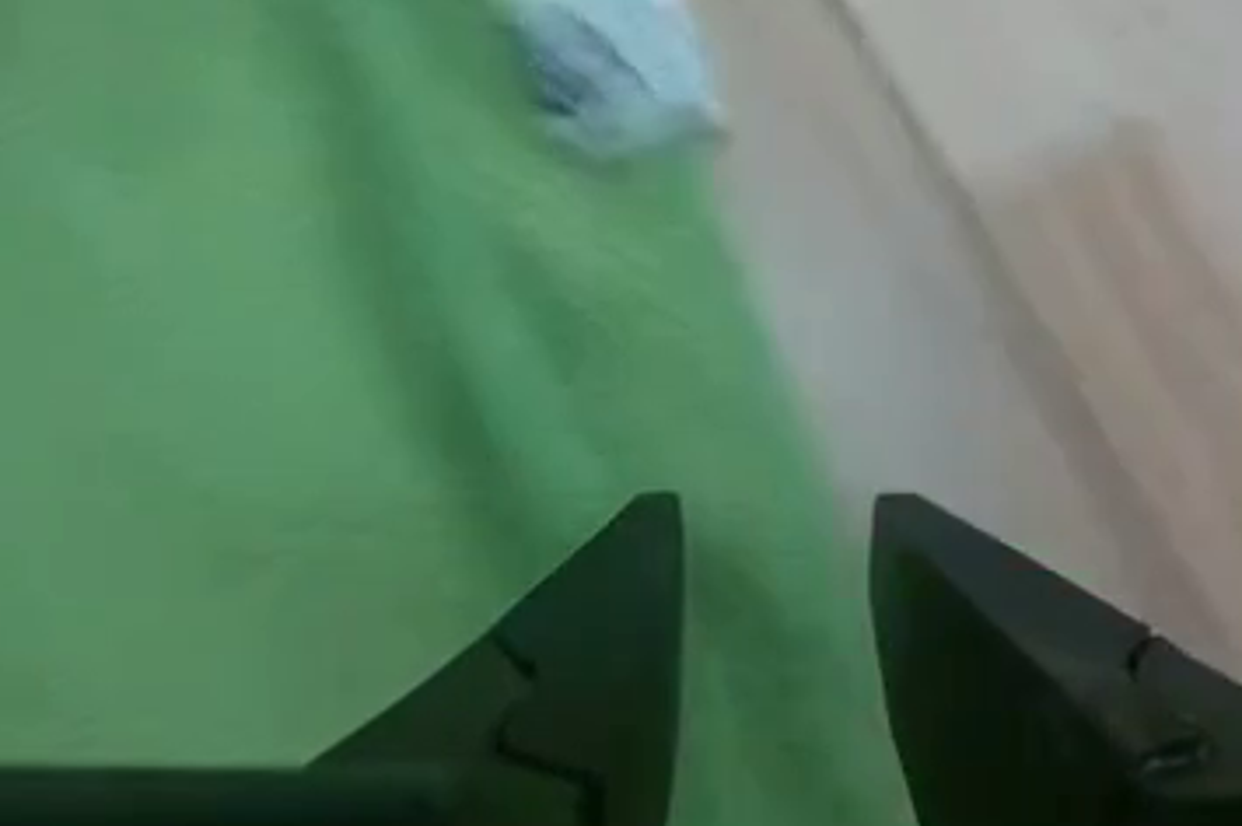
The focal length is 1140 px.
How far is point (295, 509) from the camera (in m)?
0.120
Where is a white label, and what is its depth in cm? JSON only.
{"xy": [607, 43], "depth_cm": 13.1}
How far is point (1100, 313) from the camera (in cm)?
12.9
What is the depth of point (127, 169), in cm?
12.8
